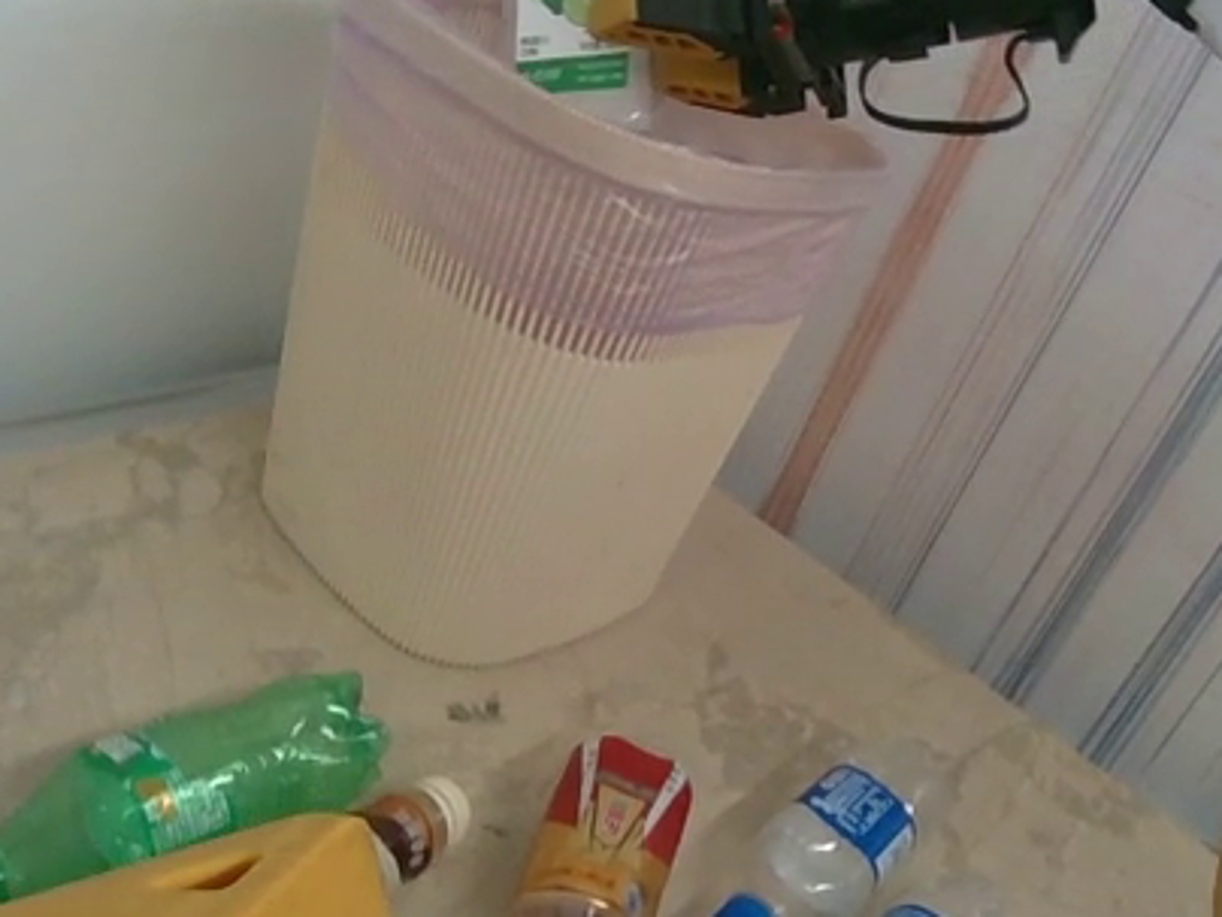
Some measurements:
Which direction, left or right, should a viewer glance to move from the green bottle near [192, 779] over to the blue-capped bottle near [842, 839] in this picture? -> right
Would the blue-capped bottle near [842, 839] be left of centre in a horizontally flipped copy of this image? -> yes
